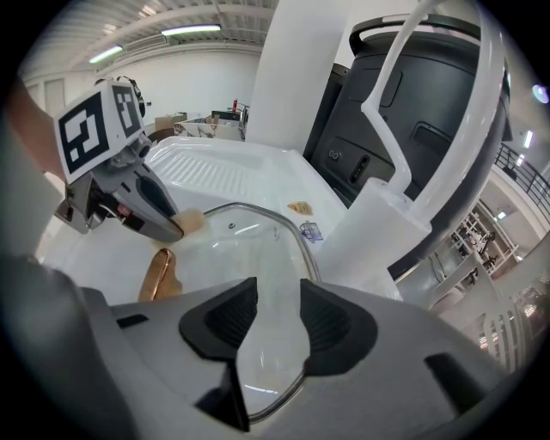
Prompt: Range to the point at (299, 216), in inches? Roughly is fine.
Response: Roughly 9 inches.

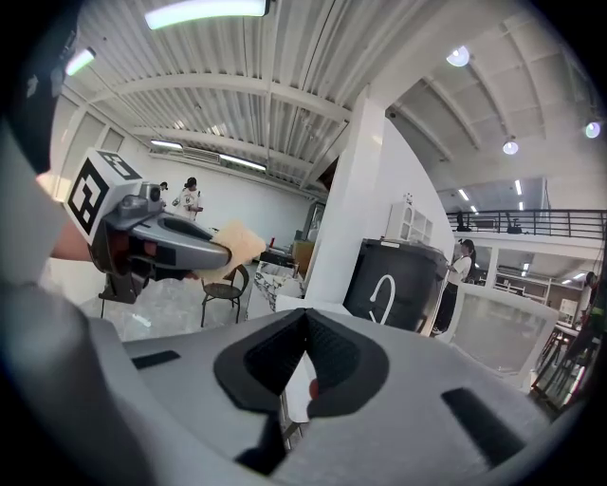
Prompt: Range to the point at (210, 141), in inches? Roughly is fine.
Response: Roughly 101 inches.

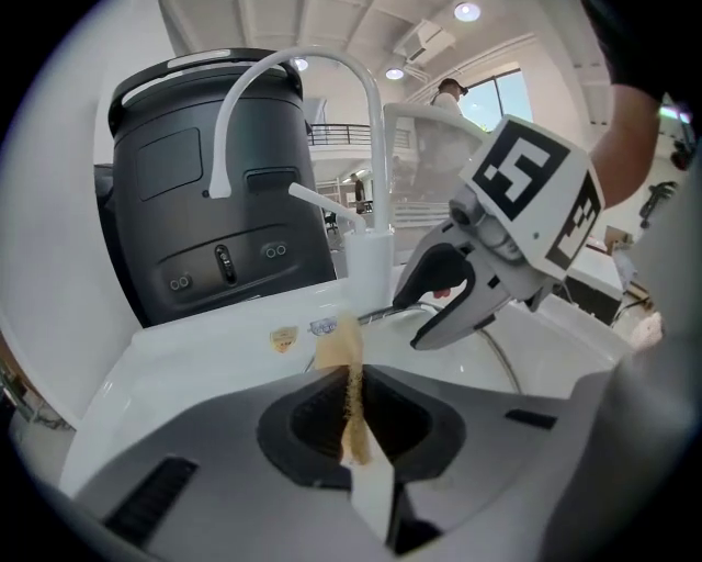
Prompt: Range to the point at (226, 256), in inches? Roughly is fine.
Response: Roughly 12 inches.

